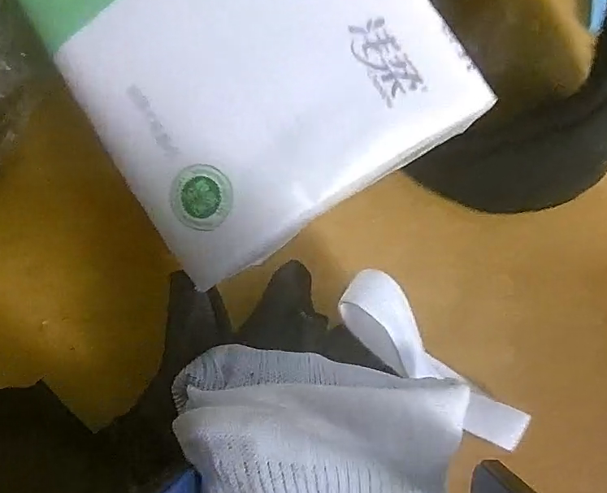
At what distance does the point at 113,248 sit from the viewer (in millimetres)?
182

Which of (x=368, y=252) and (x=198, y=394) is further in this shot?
(x=368, y=252)

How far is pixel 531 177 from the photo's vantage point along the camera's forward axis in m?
0.209

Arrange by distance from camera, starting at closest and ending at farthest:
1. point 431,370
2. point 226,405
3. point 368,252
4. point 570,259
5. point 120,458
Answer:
point 226,405
point 120,458
point 431,370
point 368,252
point 570,259

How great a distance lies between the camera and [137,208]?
0.186 metres

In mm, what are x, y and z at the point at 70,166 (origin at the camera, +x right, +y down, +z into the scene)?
(-74, -27, 181)

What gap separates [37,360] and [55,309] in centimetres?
1.6

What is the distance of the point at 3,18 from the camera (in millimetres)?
160

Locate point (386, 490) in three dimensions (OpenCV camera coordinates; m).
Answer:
(0.019, 0.056, 0.131)

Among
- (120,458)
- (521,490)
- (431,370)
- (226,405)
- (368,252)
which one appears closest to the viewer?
(521,490)

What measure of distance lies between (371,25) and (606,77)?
0.086 metres

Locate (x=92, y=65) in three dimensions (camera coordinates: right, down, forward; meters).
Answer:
(-0.055, -0.049, 0.147)

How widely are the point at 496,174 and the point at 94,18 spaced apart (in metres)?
0.142

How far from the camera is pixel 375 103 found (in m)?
0.144

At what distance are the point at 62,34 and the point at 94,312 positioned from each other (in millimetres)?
83

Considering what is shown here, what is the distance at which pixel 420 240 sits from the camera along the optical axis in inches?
8.77

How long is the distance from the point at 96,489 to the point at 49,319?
0.172 feet

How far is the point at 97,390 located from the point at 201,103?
0.090 meters

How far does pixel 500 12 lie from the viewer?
0.867 feet

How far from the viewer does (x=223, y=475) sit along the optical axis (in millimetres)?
131

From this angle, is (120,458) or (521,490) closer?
(521,490)

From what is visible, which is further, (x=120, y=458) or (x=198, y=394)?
(x=120, y=458)

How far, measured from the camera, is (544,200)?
231 mm
